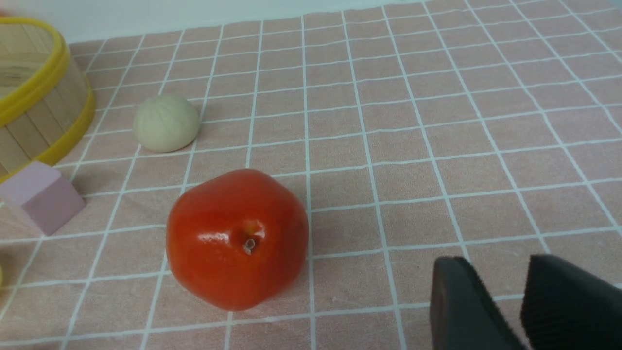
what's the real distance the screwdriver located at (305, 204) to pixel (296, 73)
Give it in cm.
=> Not found.
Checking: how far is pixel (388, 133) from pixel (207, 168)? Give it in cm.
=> 15.3 cm.
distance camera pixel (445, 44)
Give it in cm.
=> 46.9 cm.
